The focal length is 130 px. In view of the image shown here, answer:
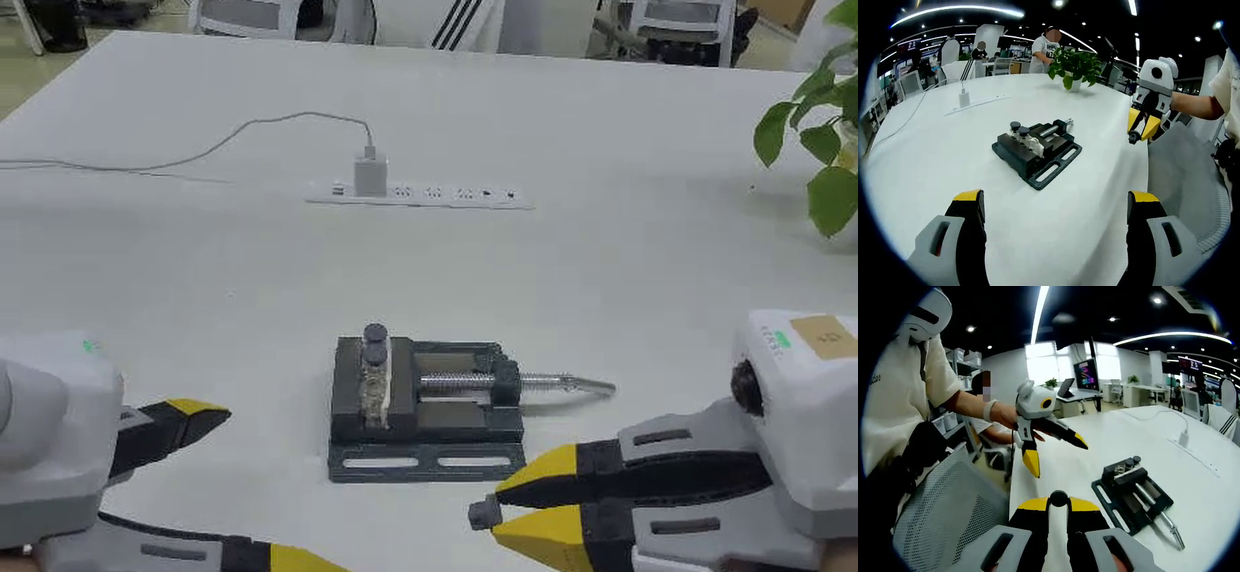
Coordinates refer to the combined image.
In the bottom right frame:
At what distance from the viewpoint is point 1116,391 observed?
3.669 meters

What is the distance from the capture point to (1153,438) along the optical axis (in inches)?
15.29

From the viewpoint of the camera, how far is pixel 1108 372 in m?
4.031

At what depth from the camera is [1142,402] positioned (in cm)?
317.9

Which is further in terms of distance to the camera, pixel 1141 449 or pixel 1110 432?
pixel 1110 432

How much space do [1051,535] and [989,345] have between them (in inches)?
183.94

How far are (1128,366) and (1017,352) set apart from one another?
424.2 cm

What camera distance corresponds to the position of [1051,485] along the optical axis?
0.913ft

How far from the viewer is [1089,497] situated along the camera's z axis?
233mm

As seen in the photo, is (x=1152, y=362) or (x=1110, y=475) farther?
(x=1152, y=362)

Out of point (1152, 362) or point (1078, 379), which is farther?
point (1152, 362)

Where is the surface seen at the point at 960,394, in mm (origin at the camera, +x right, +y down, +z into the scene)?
(-281, -129, 279)

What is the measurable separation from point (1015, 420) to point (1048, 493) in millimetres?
179

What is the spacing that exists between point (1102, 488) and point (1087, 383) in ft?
2.625

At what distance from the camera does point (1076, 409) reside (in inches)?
121.64

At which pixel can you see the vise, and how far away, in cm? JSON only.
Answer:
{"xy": [1133, 485], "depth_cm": 19.6}

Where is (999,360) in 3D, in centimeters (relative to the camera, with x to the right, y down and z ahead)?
(-195.8, -266.7, 347.3)

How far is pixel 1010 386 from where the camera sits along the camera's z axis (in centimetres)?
388.4
